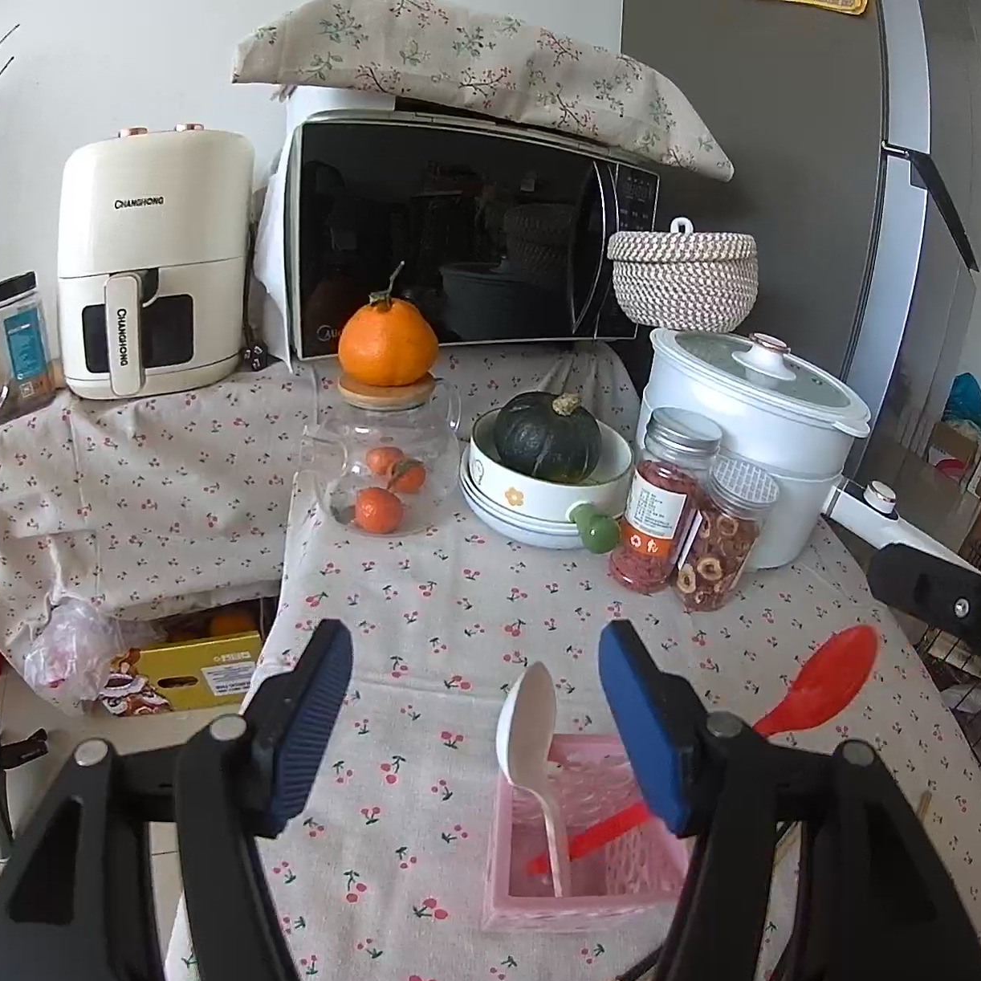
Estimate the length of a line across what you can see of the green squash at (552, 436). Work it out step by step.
True span ≈ 9.4 cm
Endpoints: (494, 433), (601, 440)
Span in the image = sqrt((601 - 494)^2 + (440 - 433)^2) = 107 px
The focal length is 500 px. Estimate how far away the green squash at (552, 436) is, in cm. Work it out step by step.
Depth = focal length * true span / span in the image = 500 * 9.4 / 107 = 43.9 cm
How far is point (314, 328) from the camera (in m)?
0.44
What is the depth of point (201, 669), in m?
0.52
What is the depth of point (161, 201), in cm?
33.6
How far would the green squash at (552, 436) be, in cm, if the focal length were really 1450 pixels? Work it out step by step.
Depth = focal length * true span / span in the image = 1450 * 9.4 / 107 = 127.4 cm
